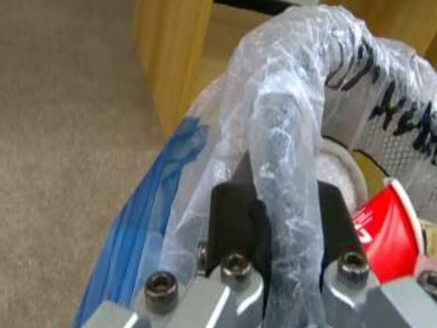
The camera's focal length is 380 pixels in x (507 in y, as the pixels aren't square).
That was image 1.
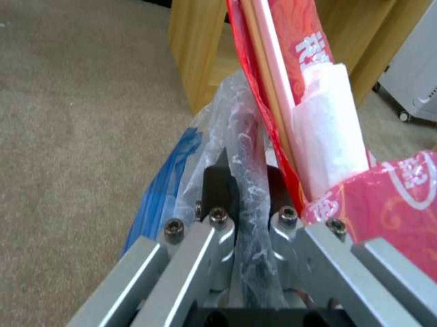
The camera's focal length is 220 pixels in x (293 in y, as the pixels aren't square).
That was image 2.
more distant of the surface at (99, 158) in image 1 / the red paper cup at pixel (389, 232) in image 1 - The surface at (99, 158) in image 1.
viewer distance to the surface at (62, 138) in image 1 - 65 cm.
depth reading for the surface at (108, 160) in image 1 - 65 cm.
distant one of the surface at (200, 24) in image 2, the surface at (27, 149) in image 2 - The surface at (200, 24) in image 2.
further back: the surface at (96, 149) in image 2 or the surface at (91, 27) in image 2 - The surface at (91, 27) in image 2.
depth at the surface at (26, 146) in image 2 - 42 cm.
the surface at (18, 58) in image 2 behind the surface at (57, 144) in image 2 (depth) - 9 cm.
